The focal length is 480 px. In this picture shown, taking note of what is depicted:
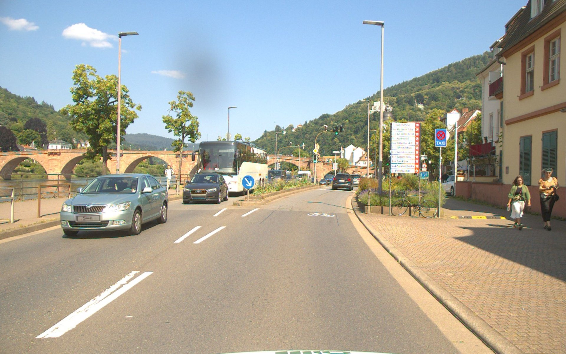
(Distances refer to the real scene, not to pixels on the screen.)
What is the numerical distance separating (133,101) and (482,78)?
32.8m

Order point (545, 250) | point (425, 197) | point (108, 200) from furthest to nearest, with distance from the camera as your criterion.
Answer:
point (425, 197)
point (108, 200)
point (545, 250)

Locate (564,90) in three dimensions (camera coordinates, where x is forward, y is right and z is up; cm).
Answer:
(1723, 1000, 287)

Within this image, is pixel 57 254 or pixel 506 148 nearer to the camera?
pixel 57 254

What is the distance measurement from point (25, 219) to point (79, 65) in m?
12.0

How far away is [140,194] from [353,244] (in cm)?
574

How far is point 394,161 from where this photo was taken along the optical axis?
57.6 feet

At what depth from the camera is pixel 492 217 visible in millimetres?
17287

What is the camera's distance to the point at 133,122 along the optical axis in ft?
80.6

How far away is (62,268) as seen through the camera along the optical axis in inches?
305

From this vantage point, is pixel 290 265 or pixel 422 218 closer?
pixel 290 265

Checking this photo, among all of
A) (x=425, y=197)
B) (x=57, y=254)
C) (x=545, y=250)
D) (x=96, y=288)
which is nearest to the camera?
(x=96, y=288)

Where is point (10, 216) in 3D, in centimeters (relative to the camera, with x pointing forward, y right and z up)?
(1406, -819, -119)

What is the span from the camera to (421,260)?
8111 mm

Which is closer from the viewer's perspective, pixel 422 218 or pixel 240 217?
pixel 240 217

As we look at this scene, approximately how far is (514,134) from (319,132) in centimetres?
2797

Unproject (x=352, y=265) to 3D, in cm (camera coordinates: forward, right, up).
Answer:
(783, 106, -144)

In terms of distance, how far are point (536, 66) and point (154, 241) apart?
17107mm

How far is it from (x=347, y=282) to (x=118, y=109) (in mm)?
20156

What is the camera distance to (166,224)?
1371cm

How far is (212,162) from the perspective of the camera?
30491 mm

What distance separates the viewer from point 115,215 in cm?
1102

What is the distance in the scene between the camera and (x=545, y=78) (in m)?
18.8
